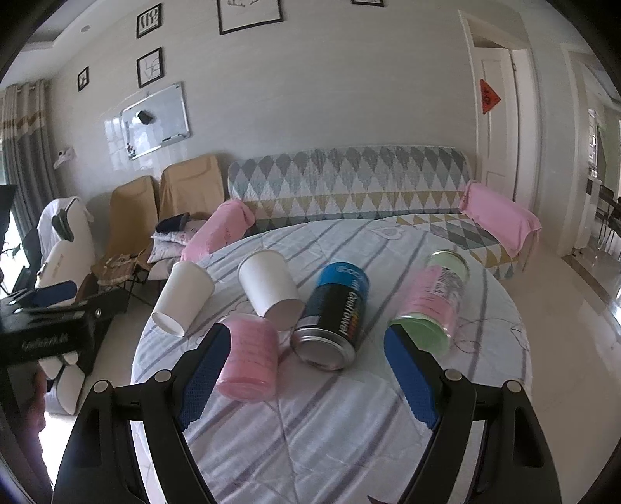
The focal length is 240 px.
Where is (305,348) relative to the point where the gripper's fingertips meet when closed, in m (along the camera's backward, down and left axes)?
(-0.086, 0.041, 0.002)

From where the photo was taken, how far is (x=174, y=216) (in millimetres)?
1489

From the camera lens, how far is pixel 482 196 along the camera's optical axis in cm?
114.7

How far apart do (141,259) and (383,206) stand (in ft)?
5.07

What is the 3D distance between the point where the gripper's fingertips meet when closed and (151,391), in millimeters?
87

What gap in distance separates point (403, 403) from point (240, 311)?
0.774 ft

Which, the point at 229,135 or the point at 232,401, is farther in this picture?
the point at 229,135

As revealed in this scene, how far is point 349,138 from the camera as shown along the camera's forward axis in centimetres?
138.5

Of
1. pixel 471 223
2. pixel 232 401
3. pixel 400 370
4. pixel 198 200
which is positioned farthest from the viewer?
pixel 198 200

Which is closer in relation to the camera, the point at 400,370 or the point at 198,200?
the point at 400,370

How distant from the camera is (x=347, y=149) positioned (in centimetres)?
136.2

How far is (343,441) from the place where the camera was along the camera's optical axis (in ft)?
0.53

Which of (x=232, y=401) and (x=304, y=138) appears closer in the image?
(x=232, y=401)

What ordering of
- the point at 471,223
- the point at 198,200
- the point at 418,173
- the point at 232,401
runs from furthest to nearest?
1. the point at 198,200
2. the point at 418,173
3. the point at 471,223
4. the point at 232,401

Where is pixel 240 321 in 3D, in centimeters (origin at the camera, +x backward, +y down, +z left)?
(-21.8, 5.3, 6.3)

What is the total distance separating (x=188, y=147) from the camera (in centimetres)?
137.0

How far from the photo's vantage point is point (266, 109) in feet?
4.19

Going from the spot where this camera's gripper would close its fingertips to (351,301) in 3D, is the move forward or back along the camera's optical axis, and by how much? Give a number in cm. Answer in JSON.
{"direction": "forward", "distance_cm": 10.7}

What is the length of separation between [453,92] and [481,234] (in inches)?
43.30

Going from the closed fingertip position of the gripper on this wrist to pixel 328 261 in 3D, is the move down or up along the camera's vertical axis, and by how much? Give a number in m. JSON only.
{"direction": "up", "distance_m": 0.044}

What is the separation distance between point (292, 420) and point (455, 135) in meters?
1.94

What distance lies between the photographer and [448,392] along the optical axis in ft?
0.21

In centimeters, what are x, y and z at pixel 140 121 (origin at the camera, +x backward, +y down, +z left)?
(-119.4, -105.6, 121.4)

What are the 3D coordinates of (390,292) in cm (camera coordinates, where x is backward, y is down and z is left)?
(-31.4, 3.7, -11.5)

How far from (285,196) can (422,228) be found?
811 mm

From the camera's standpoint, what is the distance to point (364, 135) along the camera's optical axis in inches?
54.01

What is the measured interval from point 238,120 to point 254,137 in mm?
169
